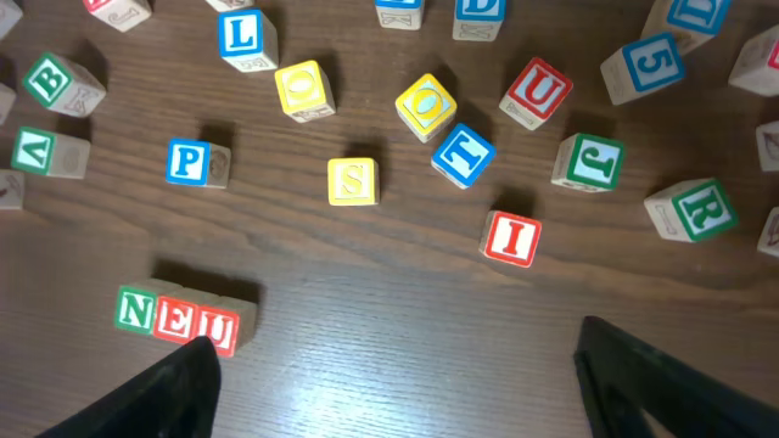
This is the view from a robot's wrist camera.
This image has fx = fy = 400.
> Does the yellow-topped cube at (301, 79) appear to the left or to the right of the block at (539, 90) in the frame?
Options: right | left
left
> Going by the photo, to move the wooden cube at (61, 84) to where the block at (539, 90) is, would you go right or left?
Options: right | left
right
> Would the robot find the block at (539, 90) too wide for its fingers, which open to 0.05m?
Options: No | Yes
No
